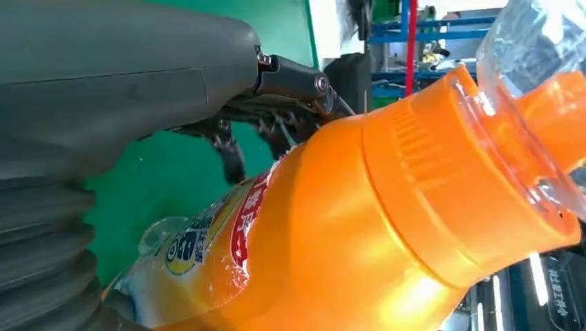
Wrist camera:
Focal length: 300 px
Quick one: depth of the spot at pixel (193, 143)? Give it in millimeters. 402
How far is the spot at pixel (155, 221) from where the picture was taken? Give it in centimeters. 35.5
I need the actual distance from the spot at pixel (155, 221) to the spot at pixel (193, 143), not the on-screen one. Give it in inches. 4.4
